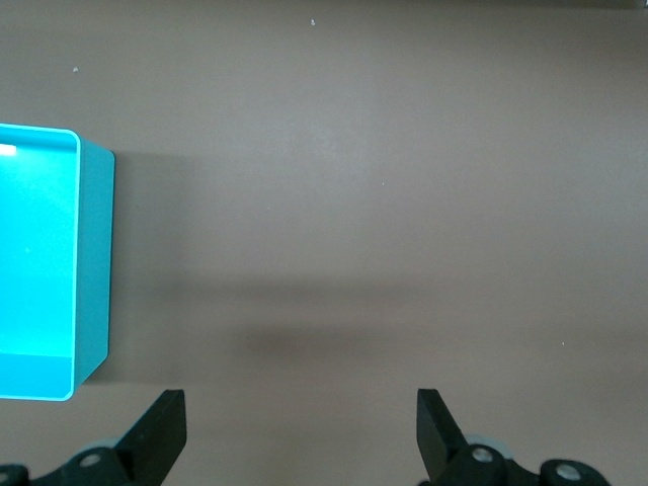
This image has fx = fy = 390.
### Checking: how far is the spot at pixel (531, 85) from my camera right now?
21.9 in

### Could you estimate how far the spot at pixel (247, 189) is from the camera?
21.7 in

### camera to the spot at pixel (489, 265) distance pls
22.9 in

